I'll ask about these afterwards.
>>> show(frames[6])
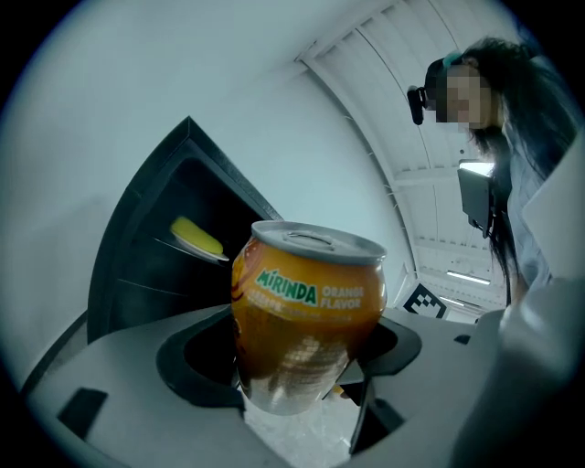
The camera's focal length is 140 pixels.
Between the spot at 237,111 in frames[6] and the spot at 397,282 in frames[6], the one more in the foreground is the spot at 237,111 in frames[6].
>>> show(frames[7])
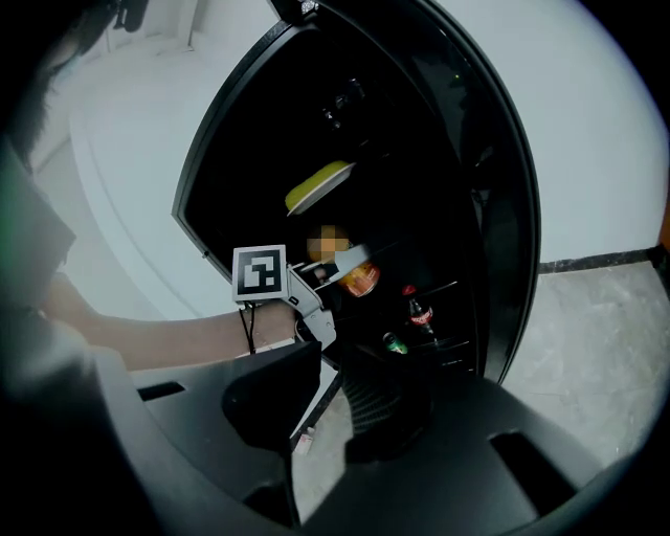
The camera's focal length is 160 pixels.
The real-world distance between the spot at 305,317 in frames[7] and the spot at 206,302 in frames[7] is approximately 0.592 m.
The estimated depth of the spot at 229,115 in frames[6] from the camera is 0.744 m.
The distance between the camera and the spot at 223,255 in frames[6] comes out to 0.372 m.
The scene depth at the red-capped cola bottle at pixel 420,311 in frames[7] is 0.333 m.
